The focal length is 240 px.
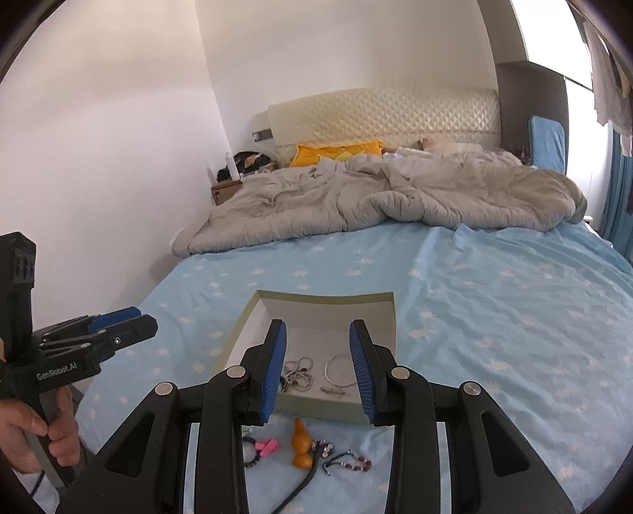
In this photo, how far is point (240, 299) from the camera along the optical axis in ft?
1.896

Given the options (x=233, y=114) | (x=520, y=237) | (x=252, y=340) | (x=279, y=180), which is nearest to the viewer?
(x=252, y=340)

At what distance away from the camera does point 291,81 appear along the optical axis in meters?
1.422

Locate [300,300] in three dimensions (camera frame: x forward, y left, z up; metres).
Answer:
(0.400, 0.022, -0.061)

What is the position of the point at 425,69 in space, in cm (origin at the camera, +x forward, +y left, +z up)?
(114.0, -76.9, 134.1)

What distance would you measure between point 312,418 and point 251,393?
0.307 meters

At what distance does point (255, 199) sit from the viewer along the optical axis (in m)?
1.014

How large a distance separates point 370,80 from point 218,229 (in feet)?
4.733

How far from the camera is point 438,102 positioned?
121.0 cm

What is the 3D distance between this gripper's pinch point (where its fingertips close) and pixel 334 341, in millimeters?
318

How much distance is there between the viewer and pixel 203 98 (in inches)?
56.61

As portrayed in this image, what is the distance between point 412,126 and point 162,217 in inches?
66.94

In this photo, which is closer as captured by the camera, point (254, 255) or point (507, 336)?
point (507, 336)

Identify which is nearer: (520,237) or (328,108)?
(520,237)

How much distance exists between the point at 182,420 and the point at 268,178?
1239 mm

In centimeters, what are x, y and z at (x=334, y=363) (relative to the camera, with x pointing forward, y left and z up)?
(39.0, -3.6, -17.0)

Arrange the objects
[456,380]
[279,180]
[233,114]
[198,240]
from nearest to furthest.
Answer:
[456,380]
[198,240]
[279,180]
[233,114]

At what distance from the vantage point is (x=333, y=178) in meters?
0.965

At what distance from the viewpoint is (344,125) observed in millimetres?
1474

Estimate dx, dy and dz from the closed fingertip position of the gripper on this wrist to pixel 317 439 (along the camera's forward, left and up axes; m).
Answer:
(0.155, -0.003, -0.216)

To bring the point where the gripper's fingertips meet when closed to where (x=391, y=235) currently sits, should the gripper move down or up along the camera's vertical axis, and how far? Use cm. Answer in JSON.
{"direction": "up", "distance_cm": 11.7}

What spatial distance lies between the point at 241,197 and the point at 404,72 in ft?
4.583

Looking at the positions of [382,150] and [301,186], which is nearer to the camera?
[301,186]

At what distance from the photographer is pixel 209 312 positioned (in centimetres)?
56.0

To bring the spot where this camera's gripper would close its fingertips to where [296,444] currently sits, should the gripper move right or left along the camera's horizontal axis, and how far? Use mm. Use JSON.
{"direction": "left", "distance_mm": 26}

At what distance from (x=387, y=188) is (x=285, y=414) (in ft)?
2.571

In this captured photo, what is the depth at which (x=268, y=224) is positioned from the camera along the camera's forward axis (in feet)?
2.511
